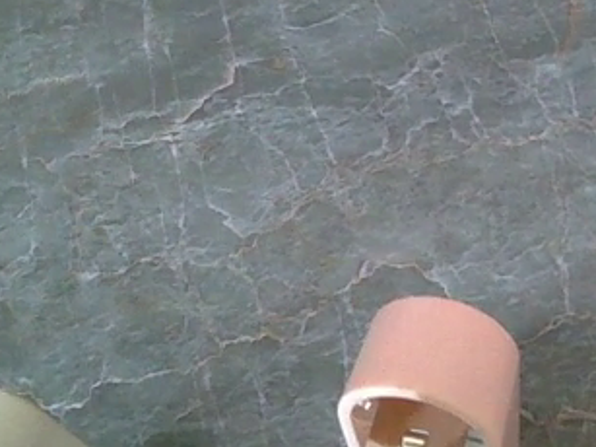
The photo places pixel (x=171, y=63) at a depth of one hundred ninety-four millimetres.
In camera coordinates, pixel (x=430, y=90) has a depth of one hundred sixty-eight millimetres.
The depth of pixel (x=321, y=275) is one hundred seventy millimetres.
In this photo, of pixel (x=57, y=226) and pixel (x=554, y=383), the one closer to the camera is pixel (x=554, y=383).
